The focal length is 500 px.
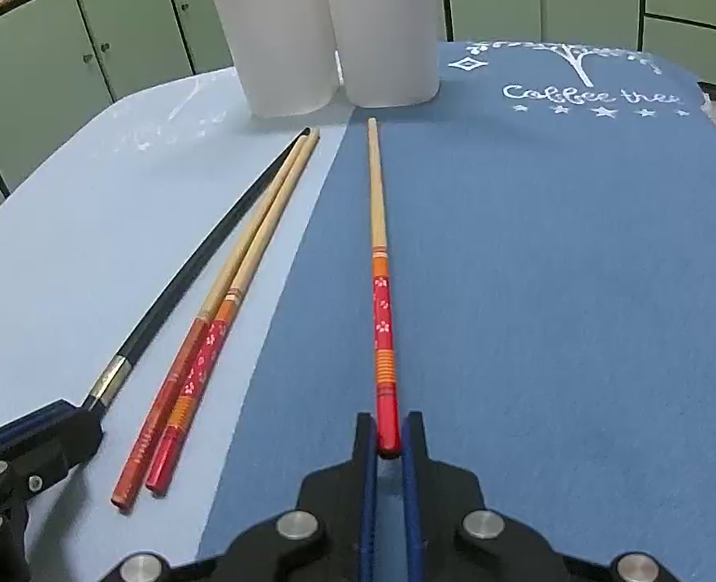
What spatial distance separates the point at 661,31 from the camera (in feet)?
4.457

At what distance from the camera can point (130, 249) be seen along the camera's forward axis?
0.252 meters

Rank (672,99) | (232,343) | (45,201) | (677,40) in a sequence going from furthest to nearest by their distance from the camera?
(677,40) → (45,201) → (672,99) → (232,343)

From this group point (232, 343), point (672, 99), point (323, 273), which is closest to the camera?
point (232, 343)

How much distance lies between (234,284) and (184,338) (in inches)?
1.21

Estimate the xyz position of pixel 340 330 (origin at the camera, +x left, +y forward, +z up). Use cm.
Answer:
(0.6, 18.0, -1.4)

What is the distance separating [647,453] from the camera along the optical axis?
12.0cm

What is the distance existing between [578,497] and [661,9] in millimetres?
1873

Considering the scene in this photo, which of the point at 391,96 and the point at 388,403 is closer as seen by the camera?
the point at 388,403

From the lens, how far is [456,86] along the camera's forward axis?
33.9cm

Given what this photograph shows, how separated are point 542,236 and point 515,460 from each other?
0.105 metres

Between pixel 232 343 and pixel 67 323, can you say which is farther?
pixel 67 323

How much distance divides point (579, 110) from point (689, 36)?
1.654m

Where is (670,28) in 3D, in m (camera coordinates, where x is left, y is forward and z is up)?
(-1.088, 1.335, 0.950)

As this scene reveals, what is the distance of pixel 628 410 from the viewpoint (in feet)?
0.435

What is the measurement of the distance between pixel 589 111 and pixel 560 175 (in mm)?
91

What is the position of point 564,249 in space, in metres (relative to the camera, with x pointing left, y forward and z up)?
(-0.084, 0.191, 0.017)

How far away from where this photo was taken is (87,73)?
136.2 centimetres

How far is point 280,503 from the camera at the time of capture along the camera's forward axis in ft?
0.434

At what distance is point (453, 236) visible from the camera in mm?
208

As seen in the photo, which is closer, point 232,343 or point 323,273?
point 232,343

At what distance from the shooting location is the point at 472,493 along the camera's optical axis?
9.0 cm

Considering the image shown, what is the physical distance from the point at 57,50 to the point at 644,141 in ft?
5.398
